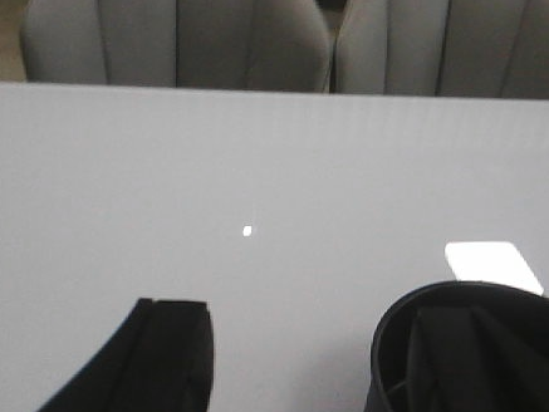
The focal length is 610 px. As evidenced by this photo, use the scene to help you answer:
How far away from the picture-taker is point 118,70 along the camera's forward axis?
3.487 feet

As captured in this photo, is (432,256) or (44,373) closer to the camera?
(44,373)

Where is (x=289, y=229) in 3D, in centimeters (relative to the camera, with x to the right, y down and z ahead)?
(1.5, 2.3, 60.3)

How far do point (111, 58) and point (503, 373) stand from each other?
3.414 ft

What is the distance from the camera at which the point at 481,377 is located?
95mm

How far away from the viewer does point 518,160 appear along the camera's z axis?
76.8 centimetres

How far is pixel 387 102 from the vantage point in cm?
87.0

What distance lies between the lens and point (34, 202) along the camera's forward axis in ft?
1.981

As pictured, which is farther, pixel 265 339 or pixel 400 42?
pixel 400 42

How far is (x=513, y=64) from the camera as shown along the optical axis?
1154mm

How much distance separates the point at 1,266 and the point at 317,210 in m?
0.293

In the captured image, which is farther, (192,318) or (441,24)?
(441,24)

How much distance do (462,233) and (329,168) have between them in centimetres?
17.0

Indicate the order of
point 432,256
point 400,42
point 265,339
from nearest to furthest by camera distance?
point 265,339
point 432,256
point 400,42

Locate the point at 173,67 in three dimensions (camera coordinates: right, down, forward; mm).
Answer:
(-178, -247, 1112)

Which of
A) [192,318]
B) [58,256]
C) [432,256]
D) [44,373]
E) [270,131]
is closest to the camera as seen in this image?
[192,318]

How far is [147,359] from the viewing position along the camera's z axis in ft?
0.314

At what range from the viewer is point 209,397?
112 mm

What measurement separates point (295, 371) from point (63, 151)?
1.246 feet

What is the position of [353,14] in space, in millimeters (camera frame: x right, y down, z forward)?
(137, -331, 1059)

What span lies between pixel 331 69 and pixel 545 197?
1.576 ft

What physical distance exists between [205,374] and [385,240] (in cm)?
50.8

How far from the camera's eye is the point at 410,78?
1171mm
